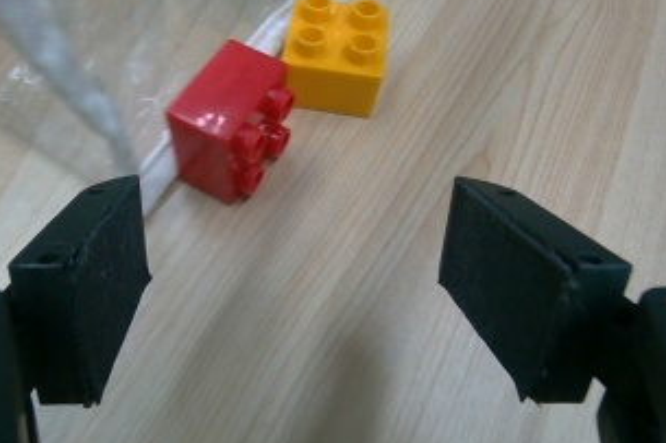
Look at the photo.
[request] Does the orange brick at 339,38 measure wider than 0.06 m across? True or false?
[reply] false
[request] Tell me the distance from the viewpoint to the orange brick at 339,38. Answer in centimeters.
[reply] I'd estimate 15.1 cm.
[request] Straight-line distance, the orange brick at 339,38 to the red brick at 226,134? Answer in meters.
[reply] Estimated: 0.060 m.
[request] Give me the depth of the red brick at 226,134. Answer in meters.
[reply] I'd estimate 0.118 m.
